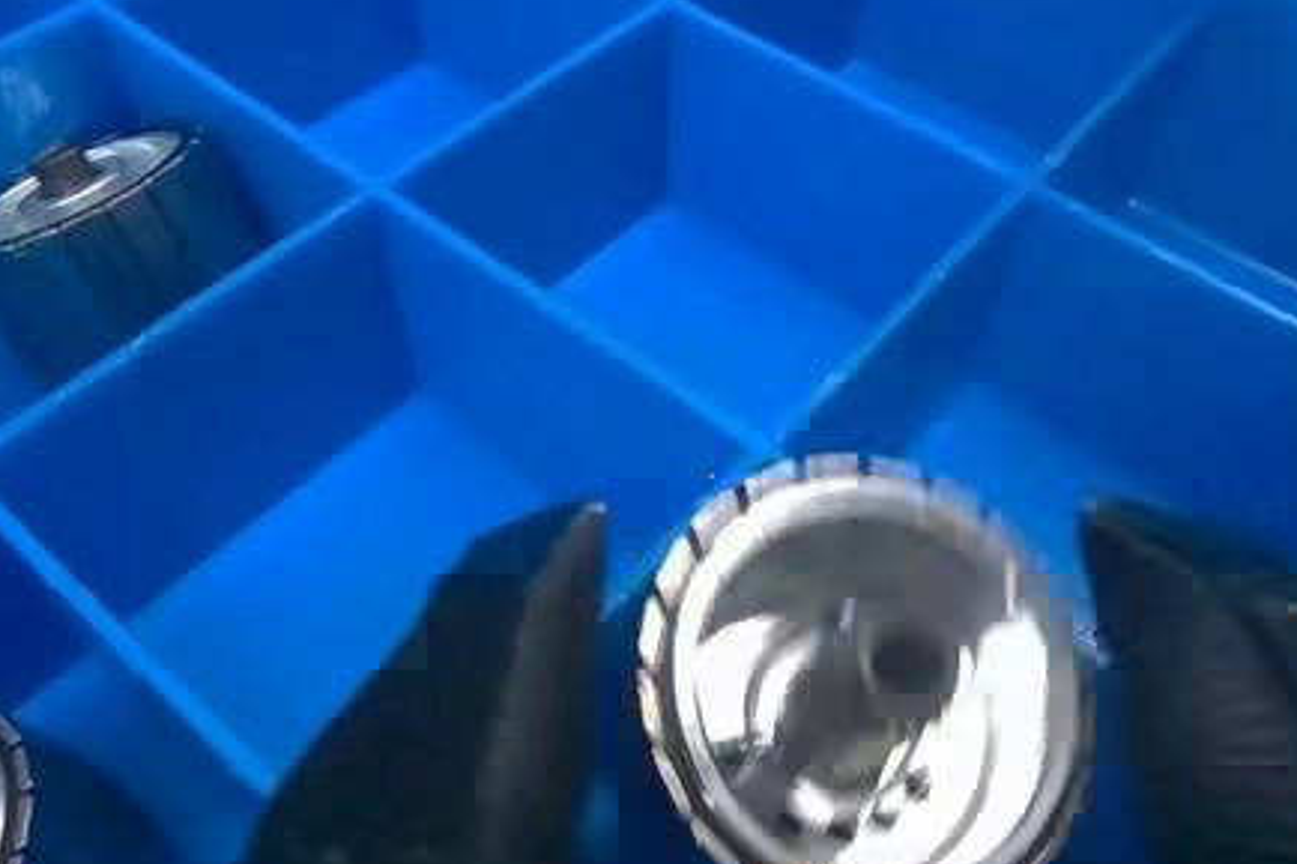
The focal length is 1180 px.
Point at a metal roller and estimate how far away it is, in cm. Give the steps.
Location: (865, 686)
Opposite edges: (685, 818), (1041, 581)
Size in the image = sqrt((1041 - 685)**2 + (818 - 581)**2) = 428 px
Real size ~ 3.6 cm
Distance = focal length * real size / size in the image = 1180 * 3.6 / 428 = 9.9 cm
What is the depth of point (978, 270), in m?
0.145
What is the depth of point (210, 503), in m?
0.143
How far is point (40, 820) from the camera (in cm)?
10.3
